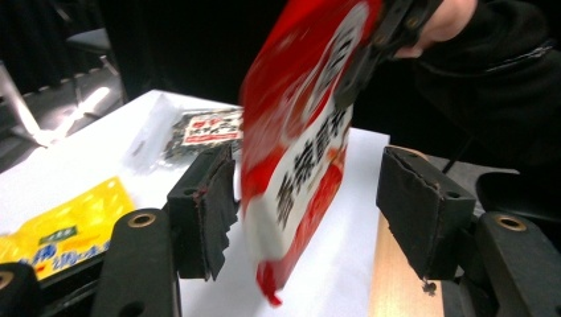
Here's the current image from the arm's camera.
How do the surface at 159,38 and the surface at 52,218 compare, which is closer to the camera?
A) the surface at 52,218
B) the surface at 159,38
Answer: A) the surface at 52,218
Please report the distance between the lens and the surface at 107,231.
A) 144 millimeters
B) 307 millimeters
C) 68 millimeters
Answer: B) 307 millimeters
what is the distance from camera to the surface at 372,147 minus the distance to the surface at 524,114
A) 293 millimeters
B) 194 millimeters
C) 128 millimeters
Answer: B) 194 millimeters
Of the surface at 127,132 and the surface at 192,184, which is a longer way from the camera?
A) the surface at 192,184
B) the surface at 127,132
Answer: B) the surface at 127,132
What's the as-the-crow-flies distance from the surface at 52,218 to the surface at 192,184?
A) 835 millimeters
B) 340 millimeters
C) 217 millimeters
D) 533 millimeters
Answer: B) 340 millimeters
